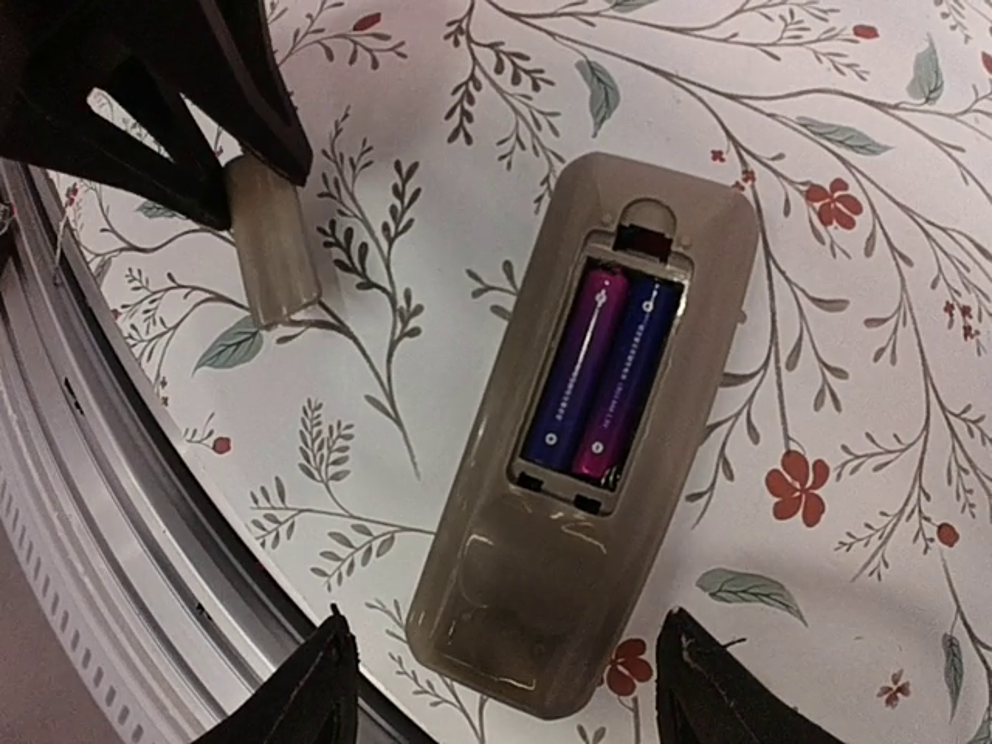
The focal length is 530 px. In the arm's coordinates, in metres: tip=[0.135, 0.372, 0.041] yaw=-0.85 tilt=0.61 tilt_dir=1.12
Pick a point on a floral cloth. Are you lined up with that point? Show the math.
Floral cloth: at (828, 543)
Spot straight below the gripper: (520, 617)
Gap right in the picture ≈ 0.074 m
Gap up in the picture ≈ 0.008 m
Picture right, in the arm's axes = (cos(yaw), sin(yaw)) = (cos(-0.85), sin(-0.85)) = (0.660, -0.751)
Picture up, in the arm's axes = (-sin(yaw), cos(yaw)) = (0.751, 0.660)
Move = gap right * picture right + gap up * picture up = 0.074 * (0.660, -0.751) + 0.008 * (0.751, 0.660) = (0.055, -0.050) m
New position = tip + move = (0.135, 0.372) + (0.055, -0.050) = (0.190, 0.322) m
Length of the move = sqrt(0.055^2 + (-0.050)^2) = 0.074 m
Lined up (within 0.02 m)? 0.074 >= 0.02, so no
